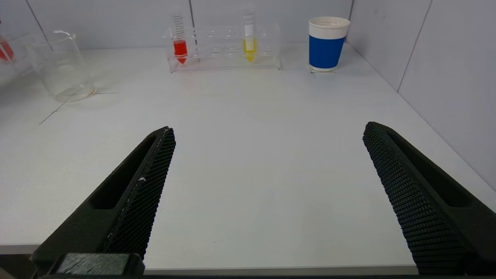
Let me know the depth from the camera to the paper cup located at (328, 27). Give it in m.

Approximately 0.456 meters

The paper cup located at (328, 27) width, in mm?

Approximately 62 millimeters

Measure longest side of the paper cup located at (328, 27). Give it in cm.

Approximately 10.9 centimeters

